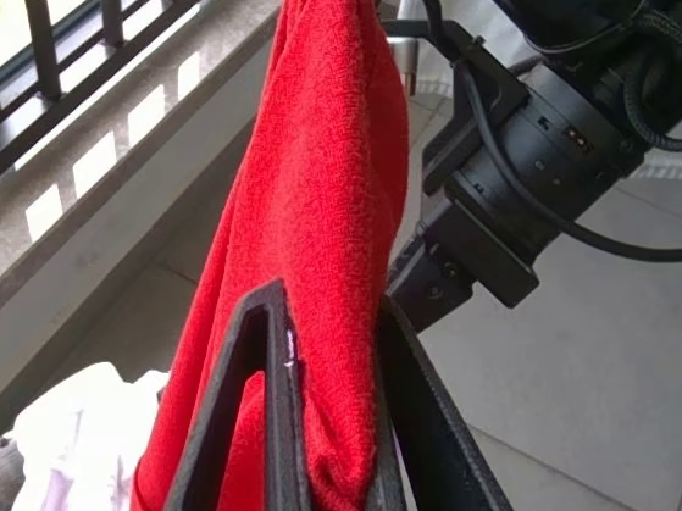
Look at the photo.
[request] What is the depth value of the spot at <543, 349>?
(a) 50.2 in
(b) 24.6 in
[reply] (a)
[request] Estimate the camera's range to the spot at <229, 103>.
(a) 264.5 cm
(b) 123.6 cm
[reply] (b)
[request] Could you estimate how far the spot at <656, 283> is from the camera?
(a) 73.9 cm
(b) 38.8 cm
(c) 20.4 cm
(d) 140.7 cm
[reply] (d)
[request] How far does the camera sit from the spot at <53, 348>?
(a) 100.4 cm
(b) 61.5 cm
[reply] (a)
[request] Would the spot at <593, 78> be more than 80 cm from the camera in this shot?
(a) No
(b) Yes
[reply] (a)
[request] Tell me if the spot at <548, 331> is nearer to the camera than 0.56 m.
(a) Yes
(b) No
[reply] (b)
